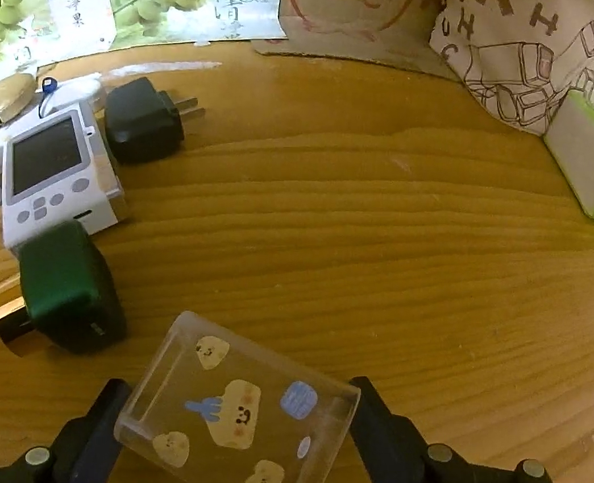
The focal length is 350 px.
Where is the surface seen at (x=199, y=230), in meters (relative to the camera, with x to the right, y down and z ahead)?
(-0.042, -0.005, 0.149)

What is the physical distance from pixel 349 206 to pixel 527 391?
125 mm

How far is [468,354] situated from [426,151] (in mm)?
124

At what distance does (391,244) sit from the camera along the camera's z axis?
0.159 m

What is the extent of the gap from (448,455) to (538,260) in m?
0.155

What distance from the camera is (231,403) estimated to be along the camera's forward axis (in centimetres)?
8.6

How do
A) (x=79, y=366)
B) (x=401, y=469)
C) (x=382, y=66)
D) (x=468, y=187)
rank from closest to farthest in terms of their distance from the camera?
1. (x=401, y=469)
2. (x=79, y=366)
3. (x=468, y=187)
4. (x=382, y=66)

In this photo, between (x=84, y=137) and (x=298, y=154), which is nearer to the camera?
(x=84, y=137)

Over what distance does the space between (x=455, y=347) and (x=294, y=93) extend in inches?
6.98

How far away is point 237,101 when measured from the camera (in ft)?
0.679

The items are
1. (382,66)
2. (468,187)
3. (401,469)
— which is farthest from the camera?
(382,66)

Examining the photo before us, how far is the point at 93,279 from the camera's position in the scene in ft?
0.302

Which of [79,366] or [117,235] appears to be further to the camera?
[117,235]

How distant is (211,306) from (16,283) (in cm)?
7.4

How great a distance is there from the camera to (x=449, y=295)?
0.489 feet

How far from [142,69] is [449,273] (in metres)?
0.247

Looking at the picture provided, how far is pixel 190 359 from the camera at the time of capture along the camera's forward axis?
0.092 meters

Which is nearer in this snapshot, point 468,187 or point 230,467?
point 230,467

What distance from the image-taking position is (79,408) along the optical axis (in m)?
0.099

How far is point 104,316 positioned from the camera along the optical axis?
0.315ft

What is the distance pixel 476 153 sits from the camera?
0.216 metres

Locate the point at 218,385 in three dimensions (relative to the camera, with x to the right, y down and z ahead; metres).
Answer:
(-0.021, 0.039, 0.088)

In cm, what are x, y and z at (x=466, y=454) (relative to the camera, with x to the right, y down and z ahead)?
(7.3, 8.0, 11.1)
